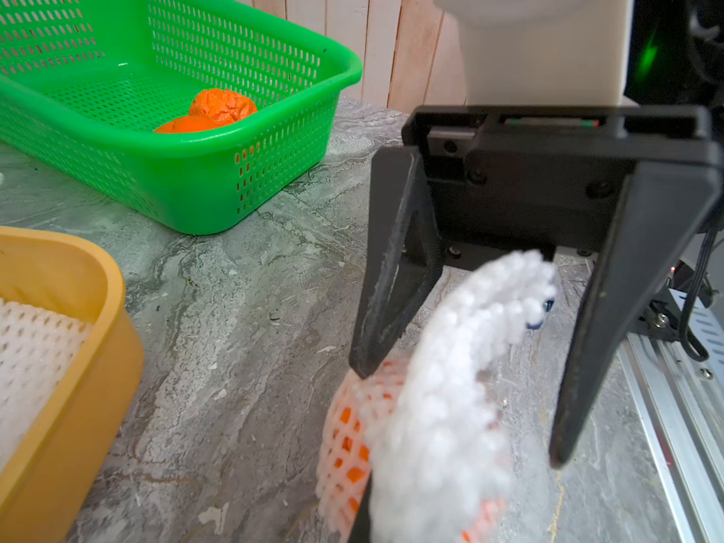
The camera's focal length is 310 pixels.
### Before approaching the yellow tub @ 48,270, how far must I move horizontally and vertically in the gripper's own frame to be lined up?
Left 18.1 centimetres; up 2.2 centimetres

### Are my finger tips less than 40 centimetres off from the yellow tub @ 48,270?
Yes

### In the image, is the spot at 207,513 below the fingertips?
Yes

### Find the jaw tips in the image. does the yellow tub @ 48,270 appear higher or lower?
Higher

